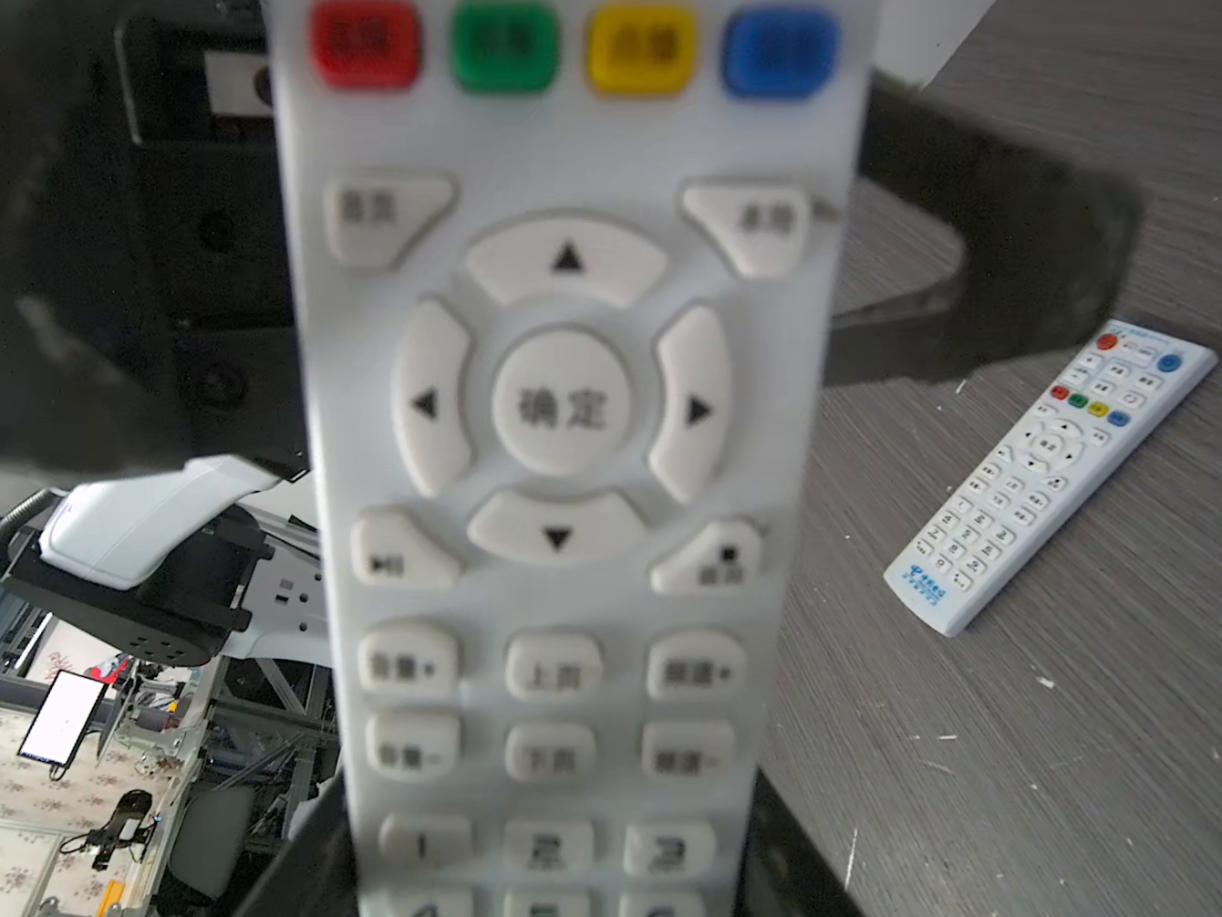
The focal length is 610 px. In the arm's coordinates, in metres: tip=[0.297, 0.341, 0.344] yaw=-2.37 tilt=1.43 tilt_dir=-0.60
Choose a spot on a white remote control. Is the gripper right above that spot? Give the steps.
White remote control: pixel (1140, 369)
Spot straight below the gripper: below the image
Gap right in the image: about 0.112 m
Gap up in the image: about 0.217 m
Image right, in the arm's axes = (cos(yaw), sin(yaw)) = (cos(-2.37), sin(-2.37)) = (-0.717, -0.697)
Image up, in the arm's axes = (-sin(yaw), cos(yaw)) = (0.697, -0.717)
Move = gap right * image right + gap up * image up = 0.112 * (-0.717, -0.697) + 0.217 * (0.697, -0.717) = (0.071, -0.234) m
Target = tip + move = (0.297, 0.341) + (0.071, -0.234) = (0.368, 0.107) m
Distance to move = sqrt(0.071^2 + (-0.234)^2) = 0.245 m
Lined up (within 0.02 m)? 0.245 >= 0.02, so no
